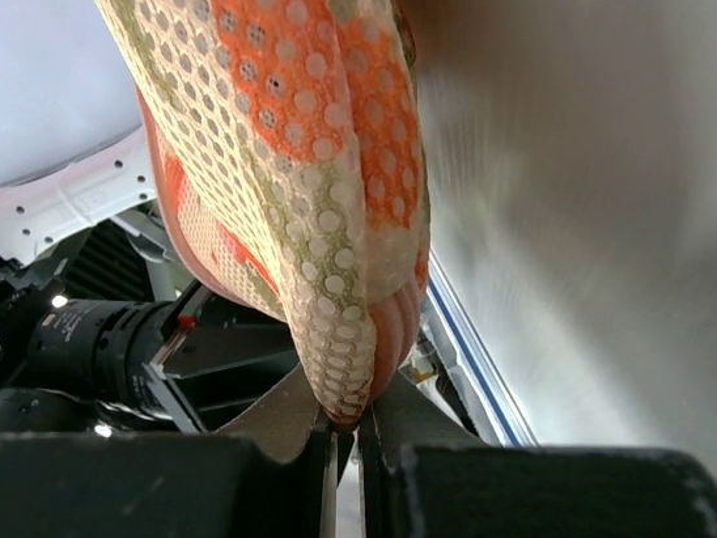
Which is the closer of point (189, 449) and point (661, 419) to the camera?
point (189, 449)

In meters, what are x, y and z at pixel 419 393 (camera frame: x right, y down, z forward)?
(0.010, 0.023, 0.098)

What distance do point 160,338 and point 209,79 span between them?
160 mm

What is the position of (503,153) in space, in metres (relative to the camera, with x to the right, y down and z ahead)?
(0.034, -0.028, 0.128)

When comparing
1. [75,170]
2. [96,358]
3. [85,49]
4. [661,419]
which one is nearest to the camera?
[661,419]

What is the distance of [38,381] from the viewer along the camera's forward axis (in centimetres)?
26.3

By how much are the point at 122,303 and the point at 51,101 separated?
0.570m

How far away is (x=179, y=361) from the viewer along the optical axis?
0.638 ft

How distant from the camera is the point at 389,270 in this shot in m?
0.087

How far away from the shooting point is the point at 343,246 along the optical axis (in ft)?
0.265

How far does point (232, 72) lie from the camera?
74mm

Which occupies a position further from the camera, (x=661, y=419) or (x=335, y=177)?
(x=661, y=419)

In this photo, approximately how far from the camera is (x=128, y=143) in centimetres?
45.8

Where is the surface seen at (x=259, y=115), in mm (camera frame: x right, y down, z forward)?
(-15, -22, 75)

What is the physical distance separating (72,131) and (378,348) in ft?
2.587

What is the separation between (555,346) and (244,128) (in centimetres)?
12.5

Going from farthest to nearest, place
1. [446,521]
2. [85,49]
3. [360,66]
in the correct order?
[85,49]
[360,66]
[446,521]

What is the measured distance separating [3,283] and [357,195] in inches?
10.98

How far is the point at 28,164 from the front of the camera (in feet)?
2.382

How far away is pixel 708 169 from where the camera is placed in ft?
0.212

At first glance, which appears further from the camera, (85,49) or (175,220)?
(85,49)

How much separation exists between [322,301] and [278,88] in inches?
1.30

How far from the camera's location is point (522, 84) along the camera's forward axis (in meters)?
0.100
